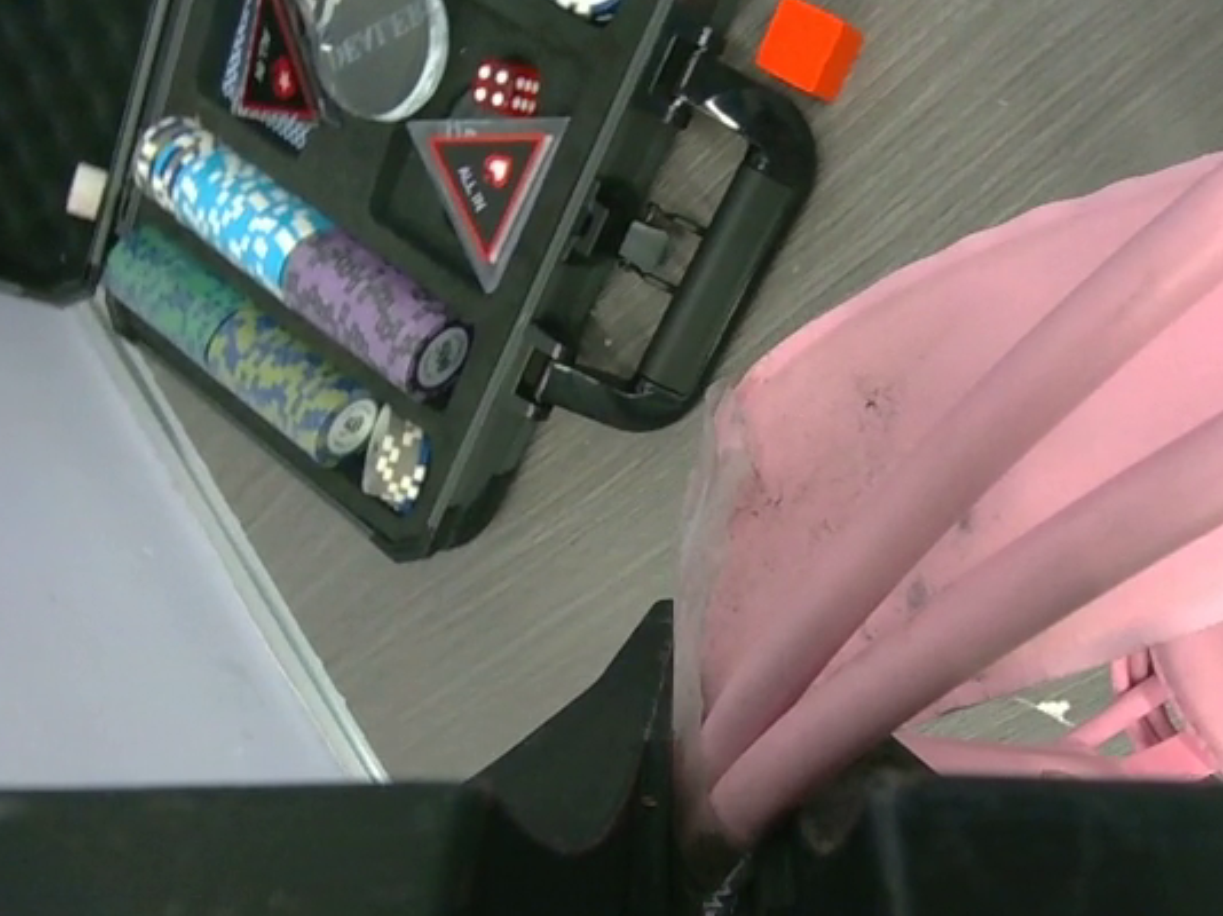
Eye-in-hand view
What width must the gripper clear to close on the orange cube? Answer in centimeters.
3.2 cm.
